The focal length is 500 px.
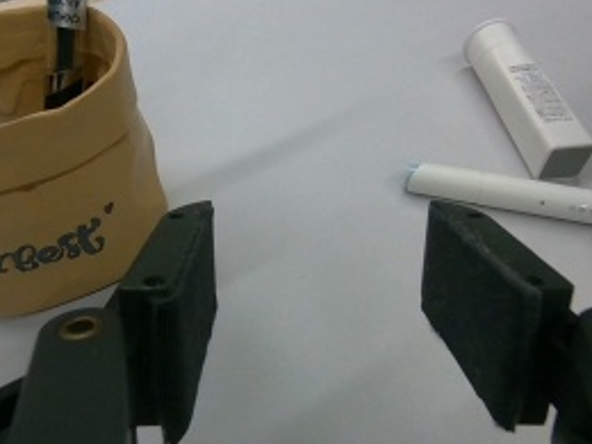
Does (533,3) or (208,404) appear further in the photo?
(533,3)

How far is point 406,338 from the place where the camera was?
0.540ft

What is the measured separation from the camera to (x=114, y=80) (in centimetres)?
13.2

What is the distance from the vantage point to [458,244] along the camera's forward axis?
0.298 ft

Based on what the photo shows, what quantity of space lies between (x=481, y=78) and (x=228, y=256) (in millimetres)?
155

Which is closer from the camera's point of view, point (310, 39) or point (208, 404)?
point (208, 404)

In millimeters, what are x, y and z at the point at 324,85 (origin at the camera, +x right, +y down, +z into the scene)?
(15, -72, 258)

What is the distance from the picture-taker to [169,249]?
3.29 inches

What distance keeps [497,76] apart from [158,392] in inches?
8.38

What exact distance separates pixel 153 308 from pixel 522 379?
56 mm

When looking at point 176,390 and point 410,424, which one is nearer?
point 176,390

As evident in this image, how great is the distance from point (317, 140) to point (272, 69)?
0.065 m

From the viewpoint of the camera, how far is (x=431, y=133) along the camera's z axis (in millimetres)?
231

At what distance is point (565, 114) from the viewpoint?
0.205 metres

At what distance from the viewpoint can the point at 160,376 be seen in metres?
0.074

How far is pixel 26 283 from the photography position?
0.502ft

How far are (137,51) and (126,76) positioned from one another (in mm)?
166

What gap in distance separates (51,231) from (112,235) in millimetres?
20

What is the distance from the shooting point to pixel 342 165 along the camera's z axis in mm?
219

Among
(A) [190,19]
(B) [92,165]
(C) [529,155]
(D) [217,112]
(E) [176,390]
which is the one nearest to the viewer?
(E) [176,390]

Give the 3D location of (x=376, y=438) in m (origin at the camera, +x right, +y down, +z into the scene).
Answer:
(0.023, 0.062, 0.144)

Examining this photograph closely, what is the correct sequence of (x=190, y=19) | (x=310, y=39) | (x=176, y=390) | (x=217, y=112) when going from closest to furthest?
(x=176, y=390)
(x=217, y=112)
(x=310, y=39)
(x=190, y=19)

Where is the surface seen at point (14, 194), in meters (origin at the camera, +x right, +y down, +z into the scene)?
(-0.076, -0.007, 0.130)
